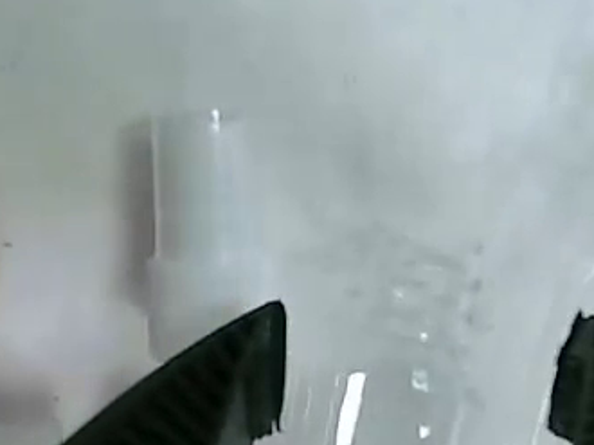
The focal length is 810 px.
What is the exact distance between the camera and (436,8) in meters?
0.16

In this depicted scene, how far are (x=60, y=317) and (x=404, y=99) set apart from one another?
3.09 inches

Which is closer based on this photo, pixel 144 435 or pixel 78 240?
pixel 144 435

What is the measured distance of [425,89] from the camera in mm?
158

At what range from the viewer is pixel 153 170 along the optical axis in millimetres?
155

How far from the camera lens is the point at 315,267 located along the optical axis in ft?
0.52

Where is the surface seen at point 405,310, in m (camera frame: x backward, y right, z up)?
(-0.161, 0.022, -0.018)

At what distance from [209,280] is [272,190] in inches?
0.84

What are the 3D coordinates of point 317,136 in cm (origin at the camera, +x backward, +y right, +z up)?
(-15.7, 0.4, 1.7)

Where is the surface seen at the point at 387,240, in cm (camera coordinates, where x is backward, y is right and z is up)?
(-16.0, 1.8, -0.4)

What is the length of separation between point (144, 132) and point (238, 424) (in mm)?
63

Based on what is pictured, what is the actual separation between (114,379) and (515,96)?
96 mm

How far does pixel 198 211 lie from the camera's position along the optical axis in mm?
152

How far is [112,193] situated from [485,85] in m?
0.07

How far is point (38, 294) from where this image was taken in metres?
0.16

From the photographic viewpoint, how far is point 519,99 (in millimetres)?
158

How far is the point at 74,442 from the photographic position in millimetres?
104

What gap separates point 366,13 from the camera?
156 mm

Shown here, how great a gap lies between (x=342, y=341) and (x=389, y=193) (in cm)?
3.1

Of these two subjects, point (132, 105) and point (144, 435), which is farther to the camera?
point (132, 105)
